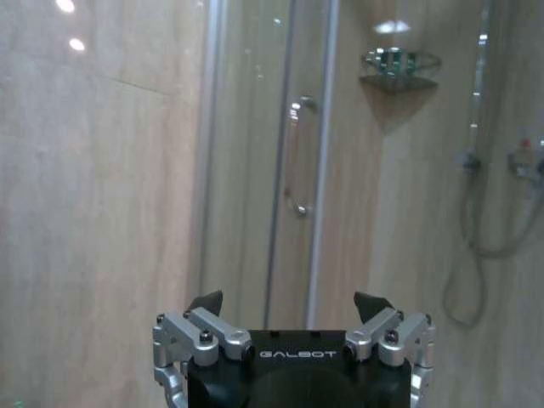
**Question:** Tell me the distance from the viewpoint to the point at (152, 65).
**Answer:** approximately 70 centimetres

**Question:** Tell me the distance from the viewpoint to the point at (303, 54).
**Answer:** approximately 45 centimetres

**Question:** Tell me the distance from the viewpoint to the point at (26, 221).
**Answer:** approximately 59 centimetres

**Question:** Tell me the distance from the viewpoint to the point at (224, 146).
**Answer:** approximately 77 centimetres

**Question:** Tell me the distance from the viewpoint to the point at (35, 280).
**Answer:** approximately 61 centimetres

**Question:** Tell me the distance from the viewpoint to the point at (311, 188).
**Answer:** approximately 45 centimetres

